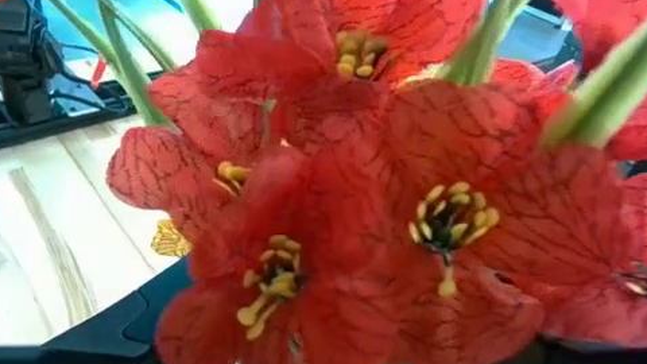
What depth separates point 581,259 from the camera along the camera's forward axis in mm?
64

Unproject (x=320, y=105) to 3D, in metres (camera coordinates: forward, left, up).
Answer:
(0.074, 0.001, 0.013)

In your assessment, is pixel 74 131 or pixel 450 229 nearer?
pixel 450 229

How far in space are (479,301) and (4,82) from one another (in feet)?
2.010

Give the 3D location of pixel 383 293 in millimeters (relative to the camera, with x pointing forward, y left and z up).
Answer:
(65, -9, -16)

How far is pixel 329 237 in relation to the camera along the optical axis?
6.7cm

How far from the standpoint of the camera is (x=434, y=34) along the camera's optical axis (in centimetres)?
7.4

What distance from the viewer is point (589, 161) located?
6.4cm

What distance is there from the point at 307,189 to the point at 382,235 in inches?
0.52

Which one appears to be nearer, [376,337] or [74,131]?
[376,337]

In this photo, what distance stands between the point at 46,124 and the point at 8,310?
10.63 inches

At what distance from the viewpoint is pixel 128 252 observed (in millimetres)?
442

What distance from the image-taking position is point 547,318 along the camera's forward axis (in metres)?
0.067

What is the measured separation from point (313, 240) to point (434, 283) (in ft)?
0.063

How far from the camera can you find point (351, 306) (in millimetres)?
65

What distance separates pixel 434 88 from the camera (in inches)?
2.59

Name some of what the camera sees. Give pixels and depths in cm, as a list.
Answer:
- red blossoms [402, 213]: 6.6 cm
